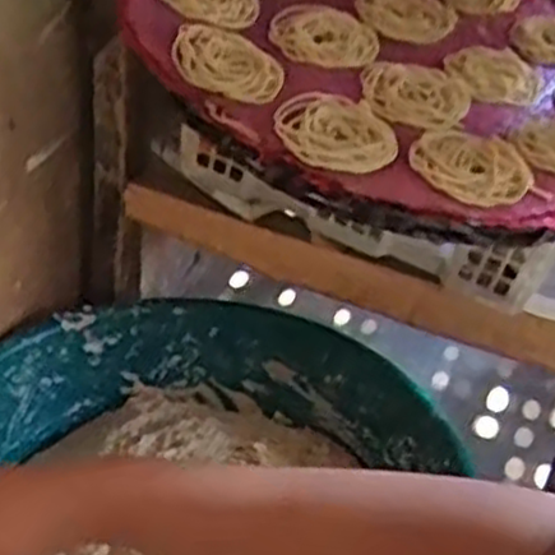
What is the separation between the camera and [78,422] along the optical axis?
2.861ft

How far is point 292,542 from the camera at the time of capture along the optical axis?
16.36 inches

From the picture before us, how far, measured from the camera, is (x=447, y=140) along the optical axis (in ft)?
1.80

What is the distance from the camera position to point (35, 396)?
829 mm

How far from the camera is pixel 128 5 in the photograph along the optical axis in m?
0.59

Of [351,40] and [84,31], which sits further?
[84,31]

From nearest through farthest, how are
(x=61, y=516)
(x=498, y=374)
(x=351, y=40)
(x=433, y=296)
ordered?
(x=61, y=516)
(x=351, y=40)
(x=433, y=296)
(x=498, y=374)

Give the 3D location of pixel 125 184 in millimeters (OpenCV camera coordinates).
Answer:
(-134, -81, 841)

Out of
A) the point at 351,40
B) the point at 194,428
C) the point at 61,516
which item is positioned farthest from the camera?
the point at 194,428

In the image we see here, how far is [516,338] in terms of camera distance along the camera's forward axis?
0.76 m

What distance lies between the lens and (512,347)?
76.4cm

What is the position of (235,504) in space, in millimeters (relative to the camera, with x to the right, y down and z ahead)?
(-19, 102, 417)

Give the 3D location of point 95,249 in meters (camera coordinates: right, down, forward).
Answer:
(-0.169, -0.026, 0.876)

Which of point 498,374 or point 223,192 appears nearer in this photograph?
point 223,192

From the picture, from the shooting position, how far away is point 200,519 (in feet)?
1.38

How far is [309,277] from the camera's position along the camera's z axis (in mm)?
818

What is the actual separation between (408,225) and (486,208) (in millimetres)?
45

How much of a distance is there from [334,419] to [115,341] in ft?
0.71

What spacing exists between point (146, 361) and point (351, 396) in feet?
0.64

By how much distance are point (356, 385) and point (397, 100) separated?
34.3 centimetres

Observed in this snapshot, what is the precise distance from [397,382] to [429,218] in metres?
0.34

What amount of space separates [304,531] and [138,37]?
1.019ft

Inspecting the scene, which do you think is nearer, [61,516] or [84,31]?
[61,516]
